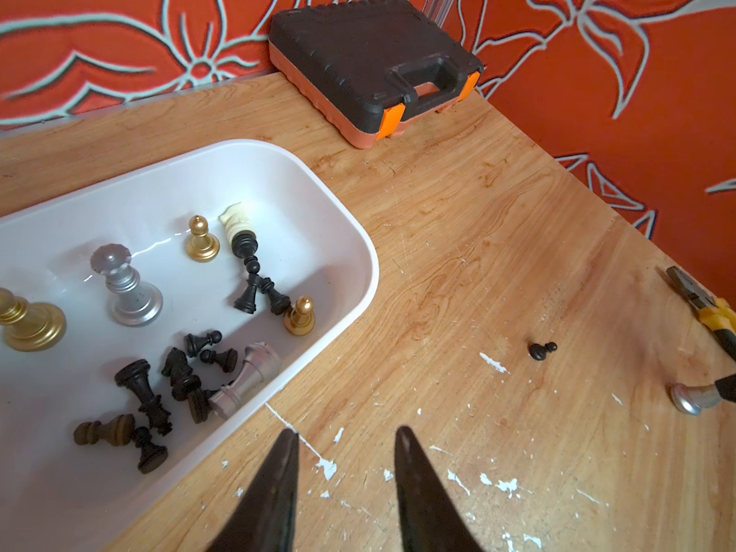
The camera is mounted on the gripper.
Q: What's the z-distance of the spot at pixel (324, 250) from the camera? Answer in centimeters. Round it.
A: 27 cm
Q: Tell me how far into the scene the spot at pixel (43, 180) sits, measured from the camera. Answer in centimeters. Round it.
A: 23 cm
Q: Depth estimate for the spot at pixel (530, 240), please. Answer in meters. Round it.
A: 0.41 m
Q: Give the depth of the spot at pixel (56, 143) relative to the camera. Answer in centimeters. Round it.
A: 25 cm
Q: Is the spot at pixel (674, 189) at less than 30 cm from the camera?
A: nope
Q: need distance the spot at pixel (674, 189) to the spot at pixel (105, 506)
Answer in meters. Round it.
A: 0.76 m
